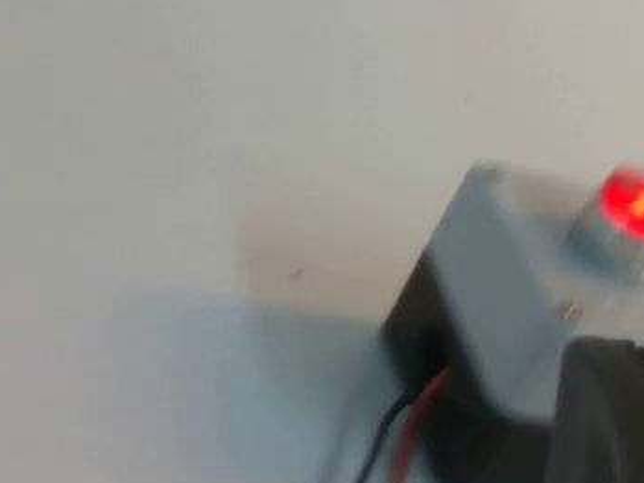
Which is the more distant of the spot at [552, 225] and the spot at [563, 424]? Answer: The spot at [552, 225].
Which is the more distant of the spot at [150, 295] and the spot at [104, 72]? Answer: The spot at [104, 72].
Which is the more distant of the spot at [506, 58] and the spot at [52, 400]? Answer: The spot at [506, 58].
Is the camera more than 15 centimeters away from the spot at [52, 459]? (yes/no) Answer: Yes.
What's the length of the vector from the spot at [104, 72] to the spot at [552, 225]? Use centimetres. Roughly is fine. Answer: 21 centimeters.
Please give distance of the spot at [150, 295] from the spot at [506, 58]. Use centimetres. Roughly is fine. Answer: 31 centimeters.
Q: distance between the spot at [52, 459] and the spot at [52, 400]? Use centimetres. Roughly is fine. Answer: 2 centimeters.
